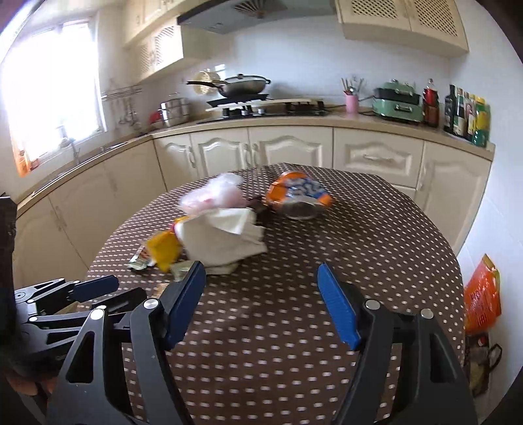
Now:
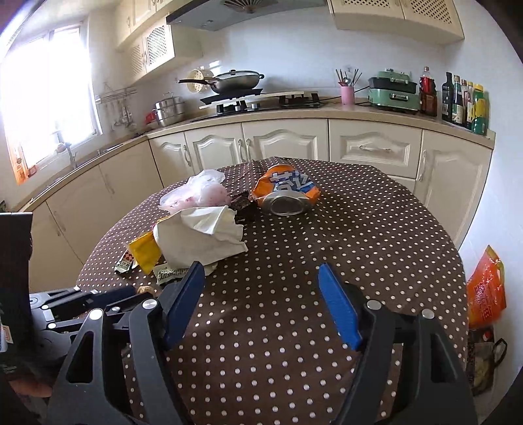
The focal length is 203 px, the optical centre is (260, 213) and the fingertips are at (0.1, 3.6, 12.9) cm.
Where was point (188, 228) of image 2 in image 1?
[214, 228]
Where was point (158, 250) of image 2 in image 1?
[178, 248]
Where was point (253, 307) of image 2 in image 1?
[270, 305]
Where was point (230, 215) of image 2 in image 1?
[252, 217]
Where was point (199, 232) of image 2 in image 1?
[226, 232]
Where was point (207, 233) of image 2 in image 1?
[234, 234]
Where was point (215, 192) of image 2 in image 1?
[233, 195]
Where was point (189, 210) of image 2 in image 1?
[212, 211]
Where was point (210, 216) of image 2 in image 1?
[235, 217]
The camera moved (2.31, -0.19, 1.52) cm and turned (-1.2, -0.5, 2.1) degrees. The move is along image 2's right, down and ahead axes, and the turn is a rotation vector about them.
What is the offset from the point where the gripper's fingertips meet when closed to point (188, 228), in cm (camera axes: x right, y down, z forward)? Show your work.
Same point in image 1: (214, 228)
Lens distortion: too large to triangulate
Estimated depth ≈ 18.3 cm
Right of the camera ≈ -6.8 cm
Down from the camera ≈ 1.4 cm
From the fingertips = (right, down, depth) − fingertips = (-6.8, 1.4, 18.3) − (0.1, 3.6, 12.9) = (-6.9, -2.2, 5.4) cm
Would the fingertips close on that exact spot? no
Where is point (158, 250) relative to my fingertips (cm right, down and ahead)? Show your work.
Same point in image 1: (178, 248)
Lens distortion: too large to triangulate
Estimated depth ≈ 23.3 cm
Right of the camera ≈ -13.0 cm
Down from the camera ≈ 4.7 cm
From the fingertips = (right, down, depth) − fingertips = (-13.0, 4.7, 23.3) − (0.1, 3.6, 12.9) = (-13.1, 1.1, 10.4) cm
Would the fingertips close on that exact spot? no
